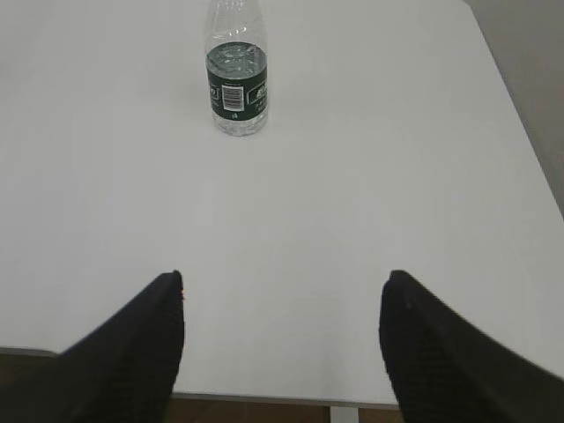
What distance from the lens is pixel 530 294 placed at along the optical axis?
1.219 ft

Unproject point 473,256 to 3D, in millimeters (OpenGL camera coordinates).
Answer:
(171, -54, -393)

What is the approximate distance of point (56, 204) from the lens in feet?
1.313

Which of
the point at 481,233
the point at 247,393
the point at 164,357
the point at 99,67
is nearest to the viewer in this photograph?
the point at 164,357

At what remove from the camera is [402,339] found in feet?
0.329

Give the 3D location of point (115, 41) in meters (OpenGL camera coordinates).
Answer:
(-0.219, 0.201, -0.567)

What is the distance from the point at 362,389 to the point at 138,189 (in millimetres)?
265

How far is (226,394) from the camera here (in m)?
0.308

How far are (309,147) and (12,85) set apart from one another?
0.348 meters

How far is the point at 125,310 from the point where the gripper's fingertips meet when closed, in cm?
4.3

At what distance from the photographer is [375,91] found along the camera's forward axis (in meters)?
0.538

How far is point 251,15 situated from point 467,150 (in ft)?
0.894

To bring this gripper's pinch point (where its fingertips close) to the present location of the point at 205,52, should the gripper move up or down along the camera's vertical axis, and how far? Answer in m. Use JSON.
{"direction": "up", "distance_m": 0.163}

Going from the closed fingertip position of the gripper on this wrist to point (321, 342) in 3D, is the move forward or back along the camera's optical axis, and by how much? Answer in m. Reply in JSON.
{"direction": "forward", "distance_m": 0.213}

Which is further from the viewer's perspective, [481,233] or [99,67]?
[99,67]

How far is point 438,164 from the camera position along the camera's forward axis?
0.464 m

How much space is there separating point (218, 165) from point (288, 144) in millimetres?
80

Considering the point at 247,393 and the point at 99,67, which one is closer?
the point at 247,393

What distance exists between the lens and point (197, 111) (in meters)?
0.495

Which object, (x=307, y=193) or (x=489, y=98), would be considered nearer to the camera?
(x=307, y=193)

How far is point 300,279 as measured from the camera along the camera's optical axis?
36.7cm

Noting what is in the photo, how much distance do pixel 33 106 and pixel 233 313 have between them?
333 mm

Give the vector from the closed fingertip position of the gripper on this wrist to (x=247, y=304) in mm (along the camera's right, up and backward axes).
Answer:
(-29, -62, -229)

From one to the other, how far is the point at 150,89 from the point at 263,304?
30.3 centimetres

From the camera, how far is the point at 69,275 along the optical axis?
0.357 m

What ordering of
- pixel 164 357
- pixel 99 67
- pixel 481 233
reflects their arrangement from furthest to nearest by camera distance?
pixel 99 67 > pixel 481 233 > pixel 164 357

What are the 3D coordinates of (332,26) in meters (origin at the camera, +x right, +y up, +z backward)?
(0.070, 0.244, -0.625)
